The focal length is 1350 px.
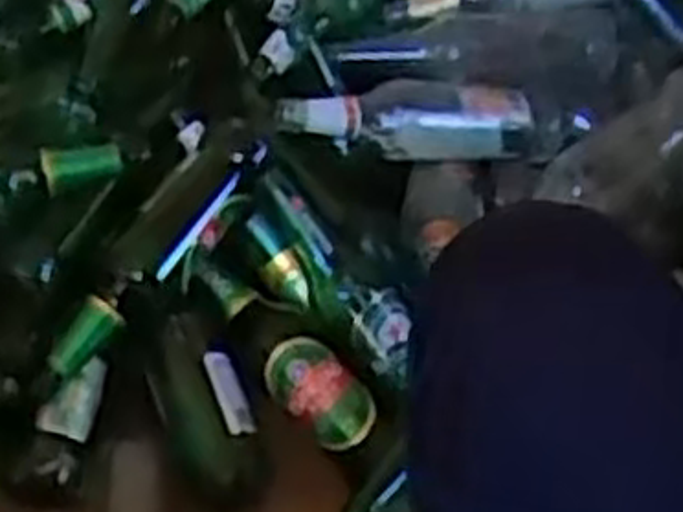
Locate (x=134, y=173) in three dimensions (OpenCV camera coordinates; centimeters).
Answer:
(-16.3, -6.6, 106.5)

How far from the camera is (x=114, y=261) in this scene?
1082 millimetres

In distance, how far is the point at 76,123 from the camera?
111.8 cm

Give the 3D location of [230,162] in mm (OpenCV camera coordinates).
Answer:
(-87, -74, 1060)

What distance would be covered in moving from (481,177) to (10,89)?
39.9 cm

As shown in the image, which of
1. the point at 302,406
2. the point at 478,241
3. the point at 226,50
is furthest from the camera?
the point at 226,50

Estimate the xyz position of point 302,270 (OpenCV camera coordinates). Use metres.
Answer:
(-0.032, 0.012, 1.101)

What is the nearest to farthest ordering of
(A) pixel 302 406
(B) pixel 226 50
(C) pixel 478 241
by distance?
(C) pixel 478 241 → (A) pixel 302 406 → (B) pixel 226 50

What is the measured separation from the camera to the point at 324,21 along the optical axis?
114.6cm

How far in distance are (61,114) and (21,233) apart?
0.391 ft

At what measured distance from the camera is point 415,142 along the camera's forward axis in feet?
3.75

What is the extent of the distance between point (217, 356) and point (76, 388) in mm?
111

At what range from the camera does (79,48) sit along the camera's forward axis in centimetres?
119.0

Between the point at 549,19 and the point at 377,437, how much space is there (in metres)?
0.42

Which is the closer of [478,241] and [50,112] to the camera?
[478,241]

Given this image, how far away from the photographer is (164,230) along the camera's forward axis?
1.06 metres

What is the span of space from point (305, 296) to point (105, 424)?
19.2 cm

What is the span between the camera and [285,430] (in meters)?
1.04

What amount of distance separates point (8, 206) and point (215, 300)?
18.1cm

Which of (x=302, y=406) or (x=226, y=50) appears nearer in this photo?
(x=302, y=406)

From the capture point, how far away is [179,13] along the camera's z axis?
114.9 cm

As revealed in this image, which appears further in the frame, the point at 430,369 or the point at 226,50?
the point at 226,50

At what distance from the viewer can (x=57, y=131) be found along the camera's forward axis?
1.12 metres
